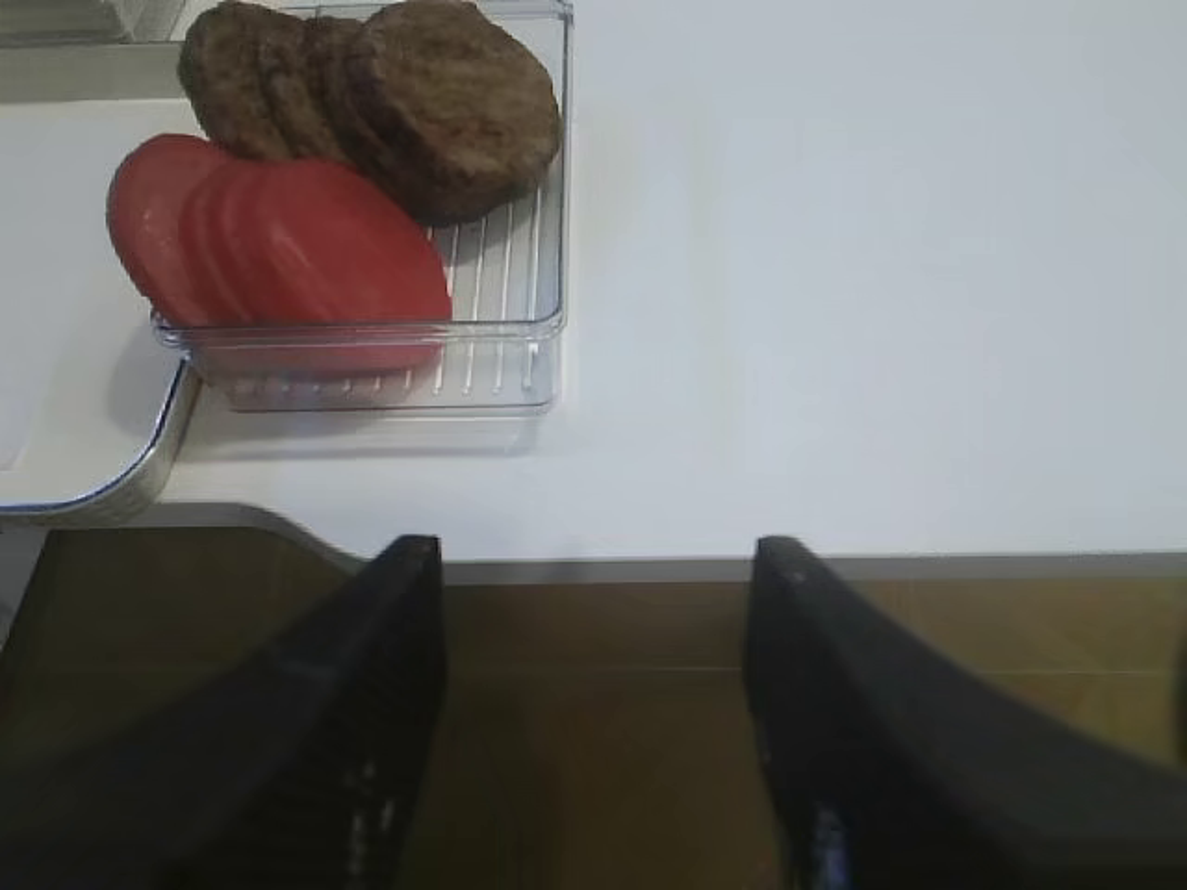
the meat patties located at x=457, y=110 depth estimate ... 35.7 centimeters
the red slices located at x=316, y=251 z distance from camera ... 29.7 centimeters
